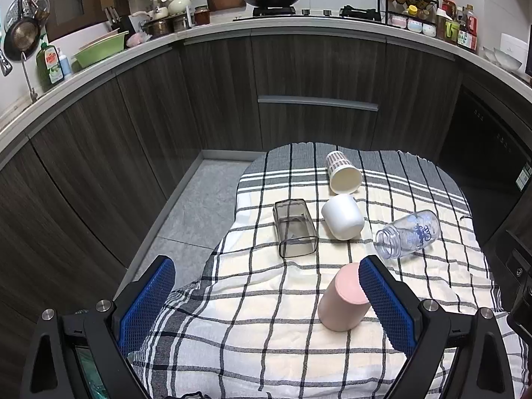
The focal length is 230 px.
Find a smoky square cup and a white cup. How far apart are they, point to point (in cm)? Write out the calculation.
Smoky square cup: pixel (294, 228), depth ~ 43.3 cm
White cup: pixel (342, 217), depth ~ 37.7 cm
Difference in the image plane ~ 8.2 cm
Depth difference = 43.3 - 37.7 = 5.6 cm
Straight-line distance = sqrt(difference in the image plane**2 + depth difference**2) = sqrt(8.2**2 + 5.6**2) = 9.9 cm
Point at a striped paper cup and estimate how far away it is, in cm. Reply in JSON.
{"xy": [341, 171], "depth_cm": 45.4}
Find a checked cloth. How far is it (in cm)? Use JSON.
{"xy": [262, 317], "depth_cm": 31.5}
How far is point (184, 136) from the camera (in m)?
1.147
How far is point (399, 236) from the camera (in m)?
0.332
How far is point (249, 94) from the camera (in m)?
1.056
